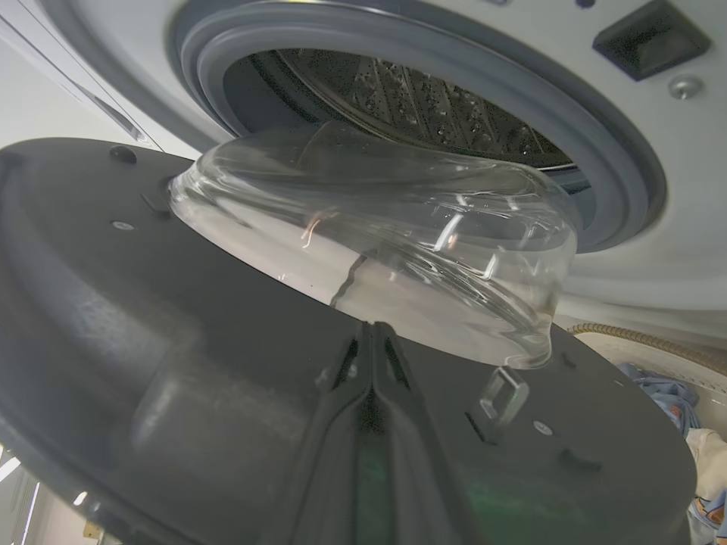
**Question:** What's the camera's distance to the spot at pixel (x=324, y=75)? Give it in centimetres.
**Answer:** approx. 36.8 centimetres

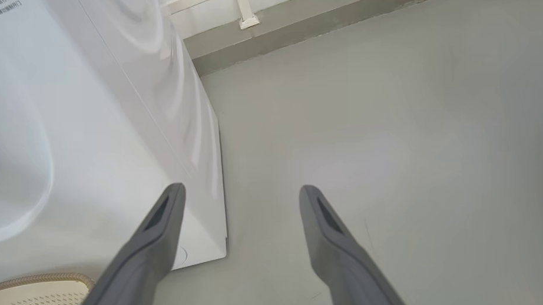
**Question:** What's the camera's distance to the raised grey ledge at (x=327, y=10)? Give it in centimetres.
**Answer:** approx. 96.2 centimetres

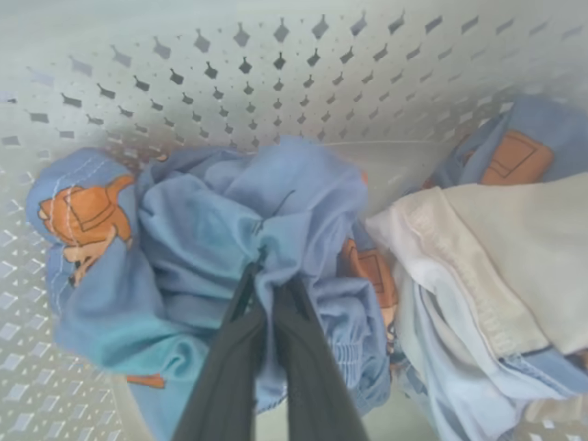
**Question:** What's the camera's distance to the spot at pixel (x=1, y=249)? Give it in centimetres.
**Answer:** approx. 11.9 centimetres

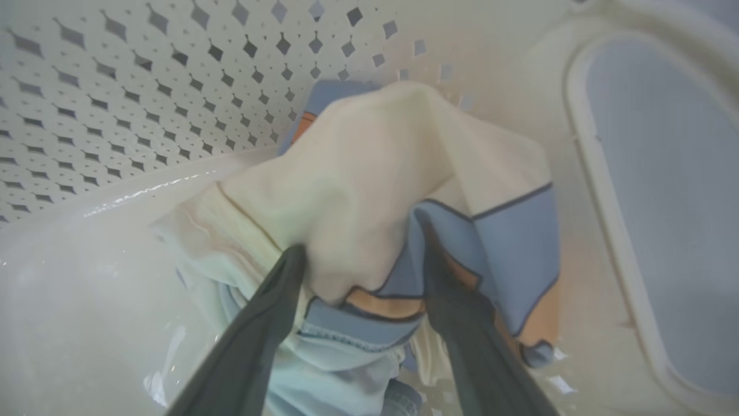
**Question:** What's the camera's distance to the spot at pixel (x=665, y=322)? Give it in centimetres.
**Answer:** approx. 21.4 centimetres

